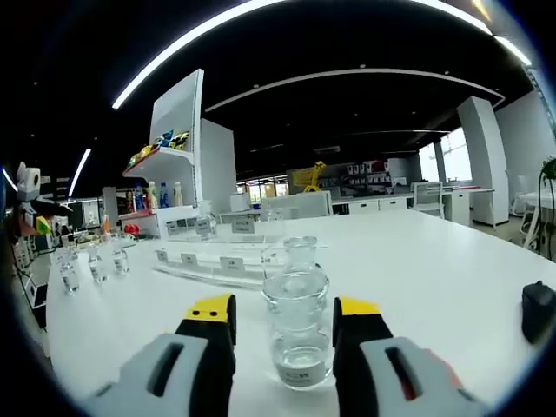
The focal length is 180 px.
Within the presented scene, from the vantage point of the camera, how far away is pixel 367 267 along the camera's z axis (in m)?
0.30

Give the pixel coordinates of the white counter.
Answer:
[452,287]

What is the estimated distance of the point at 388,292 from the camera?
205 millimetres

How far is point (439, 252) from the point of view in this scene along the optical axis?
273 millimetres

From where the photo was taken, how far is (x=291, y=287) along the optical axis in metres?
0.09

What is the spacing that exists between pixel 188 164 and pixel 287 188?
4.22 meters

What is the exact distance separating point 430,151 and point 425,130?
63.1cm

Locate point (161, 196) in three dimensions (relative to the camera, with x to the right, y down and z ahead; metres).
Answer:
(-0.965, -0.096, 1.188)

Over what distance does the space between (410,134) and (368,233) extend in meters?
5.43

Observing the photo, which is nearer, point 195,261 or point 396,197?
point 195,261

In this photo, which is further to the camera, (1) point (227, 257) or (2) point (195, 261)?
(2) point (195, 261)

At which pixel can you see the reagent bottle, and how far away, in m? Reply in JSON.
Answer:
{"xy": [297, 334], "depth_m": 0.084}

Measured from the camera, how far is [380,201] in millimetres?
2171

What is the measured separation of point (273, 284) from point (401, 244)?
16.22 inches

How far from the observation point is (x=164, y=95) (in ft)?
4.17

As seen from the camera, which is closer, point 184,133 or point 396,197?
point 184,133

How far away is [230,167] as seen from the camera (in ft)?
12.11

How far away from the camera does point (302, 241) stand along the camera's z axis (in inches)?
7.79

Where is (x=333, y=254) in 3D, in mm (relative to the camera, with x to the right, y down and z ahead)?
(111, 104, 407)
